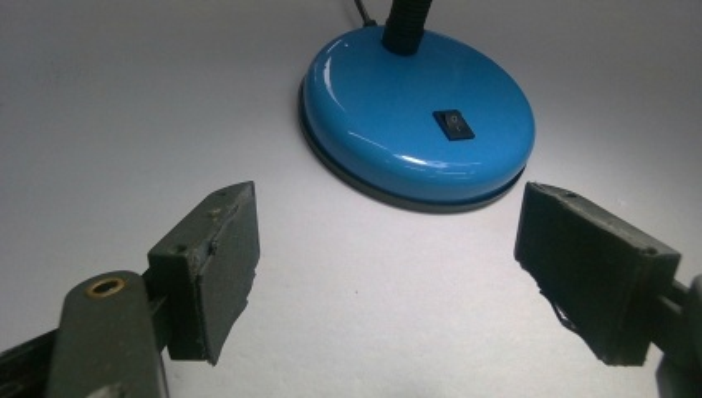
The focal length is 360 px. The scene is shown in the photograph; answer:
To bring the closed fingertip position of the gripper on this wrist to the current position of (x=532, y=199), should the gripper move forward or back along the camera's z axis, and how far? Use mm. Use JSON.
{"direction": "back", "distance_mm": 23}

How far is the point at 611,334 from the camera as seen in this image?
0.068 m

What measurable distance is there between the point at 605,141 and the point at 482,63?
102 millimetres

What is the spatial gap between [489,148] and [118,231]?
0.176 meters

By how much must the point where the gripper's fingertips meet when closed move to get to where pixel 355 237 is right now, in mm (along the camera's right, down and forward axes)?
(-8, 16, 55)

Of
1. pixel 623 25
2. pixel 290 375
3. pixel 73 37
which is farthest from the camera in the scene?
pixel 623 25

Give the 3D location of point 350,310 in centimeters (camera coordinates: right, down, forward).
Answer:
(0.0, 4.5, 14.6)

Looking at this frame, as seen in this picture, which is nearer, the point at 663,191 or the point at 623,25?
the point at 663,191

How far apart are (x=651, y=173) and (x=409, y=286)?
0.194m

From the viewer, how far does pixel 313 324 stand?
14.0 cm

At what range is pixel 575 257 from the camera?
7.7cm

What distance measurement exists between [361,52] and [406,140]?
72mm

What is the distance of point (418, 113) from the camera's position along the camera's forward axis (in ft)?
0.625

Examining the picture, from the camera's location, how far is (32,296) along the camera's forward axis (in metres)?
0.130

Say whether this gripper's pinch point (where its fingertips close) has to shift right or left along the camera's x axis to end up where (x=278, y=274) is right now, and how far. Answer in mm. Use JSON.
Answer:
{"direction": "left", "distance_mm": 40}

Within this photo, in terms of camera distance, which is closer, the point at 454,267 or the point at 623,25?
the point at 454,267

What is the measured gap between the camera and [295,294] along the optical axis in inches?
5.75

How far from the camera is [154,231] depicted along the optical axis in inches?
6.00

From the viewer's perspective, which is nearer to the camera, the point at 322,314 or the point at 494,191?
the point at 322,314

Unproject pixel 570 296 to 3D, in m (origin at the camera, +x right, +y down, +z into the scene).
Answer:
(0.048, 0.021, 0.078)

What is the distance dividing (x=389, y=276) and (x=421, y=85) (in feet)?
0.367

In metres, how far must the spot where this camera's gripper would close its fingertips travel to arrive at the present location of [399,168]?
0.064

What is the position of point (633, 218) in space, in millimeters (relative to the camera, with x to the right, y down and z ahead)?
(162, 11, 204)

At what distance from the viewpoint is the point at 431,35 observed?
9.46 inches

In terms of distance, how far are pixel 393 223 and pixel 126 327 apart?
0.136 metres

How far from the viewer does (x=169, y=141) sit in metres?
0.182

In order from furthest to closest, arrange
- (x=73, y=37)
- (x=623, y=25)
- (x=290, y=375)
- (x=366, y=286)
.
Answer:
1. (x=623, y=25)
2. (x=73, y=37)
3. (x=366, y=286)
4. (x=290, y=375)
